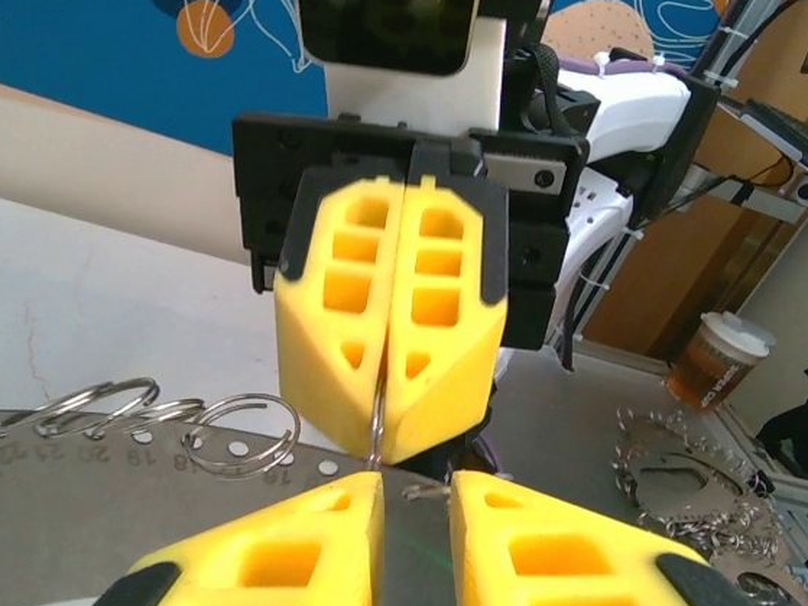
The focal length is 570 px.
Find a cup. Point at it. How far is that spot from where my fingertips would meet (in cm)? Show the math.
Where the fingertips would meet: pixel (417, 500), depth ~ 9.4 cm
Cup: pixel (727, 346), depth ~ 75.9 cm
Forward = object depth - fingertip depth = 75.9 - 9.4 = 66.5 cm
Right of the fingertips ~ 42.8 cm
Down from the fingertips ~ 4.3 cm
Distance = sqrt(forward**2 + right**2 + down**2) = sqrt(66.5**2 + 42.8**2 + 4.3**2) = 79.2 cm
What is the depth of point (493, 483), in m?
0.084
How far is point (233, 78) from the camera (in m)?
0.647
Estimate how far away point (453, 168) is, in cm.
14.8
